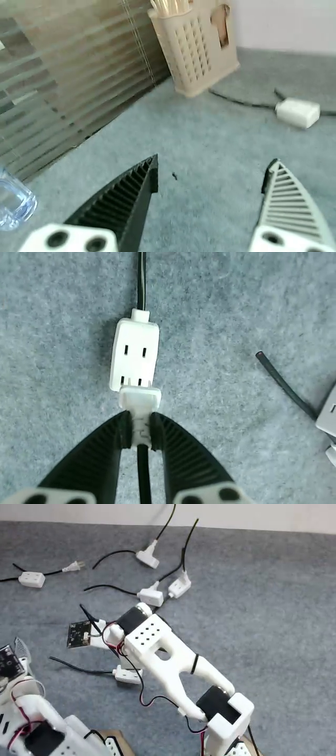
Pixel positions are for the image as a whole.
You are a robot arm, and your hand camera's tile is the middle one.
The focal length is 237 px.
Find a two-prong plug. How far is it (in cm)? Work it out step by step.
Location: (139, 399)
Edges: (134, 446), (141, 386)
Size in the image = sqrt((141 - 134)^2 + (446 - 386)^2) = 60 px
Real size ≈ 3.4 cm
Depth = focal length * real size / size in the image = 237 * 3.4 / 60 = 13.4 cm
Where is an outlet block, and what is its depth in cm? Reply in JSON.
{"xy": [135, 352], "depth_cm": 17.1}
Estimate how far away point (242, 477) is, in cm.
25.4
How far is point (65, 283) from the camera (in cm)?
16.9
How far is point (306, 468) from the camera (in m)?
0.264
